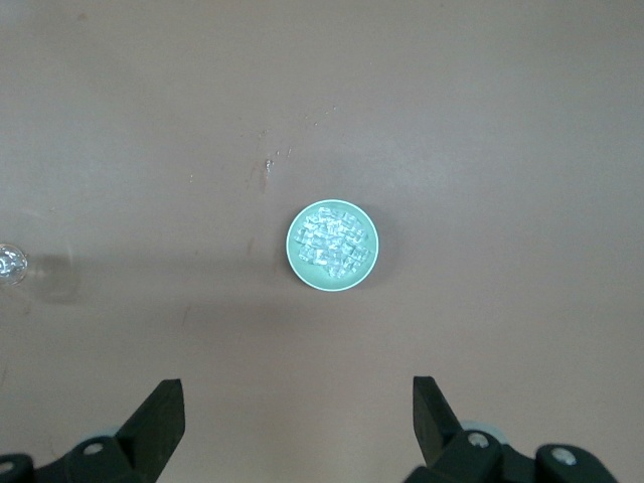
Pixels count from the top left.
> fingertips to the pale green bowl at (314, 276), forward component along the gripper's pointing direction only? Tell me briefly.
The pale green bowl is 434mm ahead.
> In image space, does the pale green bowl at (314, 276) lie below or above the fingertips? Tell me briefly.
The pale green bowl at (314, 276) appears above the fingertips in the image.
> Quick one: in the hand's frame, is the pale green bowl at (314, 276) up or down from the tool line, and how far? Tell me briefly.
Move 42mm down.
